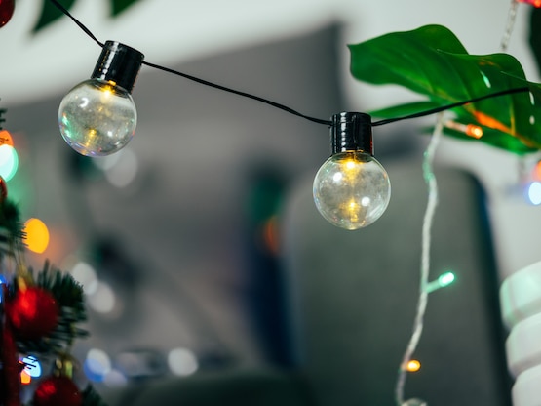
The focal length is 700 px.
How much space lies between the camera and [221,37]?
1.29 m

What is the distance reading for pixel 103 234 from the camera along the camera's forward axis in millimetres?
1226

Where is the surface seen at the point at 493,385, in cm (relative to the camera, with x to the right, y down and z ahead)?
(27, 22, 85)

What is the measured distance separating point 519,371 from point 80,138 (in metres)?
0.38

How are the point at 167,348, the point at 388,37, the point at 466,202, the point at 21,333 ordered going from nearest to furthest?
the point at 21,333 < the point at 388,37 < the point at 466,202 < the point at 167,348

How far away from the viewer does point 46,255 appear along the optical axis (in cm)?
125

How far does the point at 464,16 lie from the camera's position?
1.08m

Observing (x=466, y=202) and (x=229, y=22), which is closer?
(x=466, y=202)

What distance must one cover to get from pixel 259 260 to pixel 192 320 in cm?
15

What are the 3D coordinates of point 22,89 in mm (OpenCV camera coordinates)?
(-506, -232, 1436)

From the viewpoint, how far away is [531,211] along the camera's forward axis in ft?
3.25

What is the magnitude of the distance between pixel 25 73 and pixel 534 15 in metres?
1.04

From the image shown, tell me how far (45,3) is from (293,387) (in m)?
0.59

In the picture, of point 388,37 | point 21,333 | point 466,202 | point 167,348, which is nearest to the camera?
point 21,333

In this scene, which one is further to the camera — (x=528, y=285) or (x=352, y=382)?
(x=352, y=382)

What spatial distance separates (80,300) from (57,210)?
753 mm

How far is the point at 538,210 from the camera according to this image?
3.22 ft

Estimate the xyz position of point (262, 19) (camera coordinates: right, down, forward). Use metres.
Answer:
(-0.01, -0.33, 1.27)

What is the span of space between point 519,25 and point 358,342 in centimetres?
51

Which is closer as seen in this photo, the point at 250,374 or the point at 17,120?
the point at 250,374

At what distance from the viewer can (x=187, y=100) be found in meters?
1.24

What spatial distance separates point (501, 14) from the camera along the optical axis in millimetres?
1047

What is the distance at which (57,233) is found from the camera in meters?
1.26
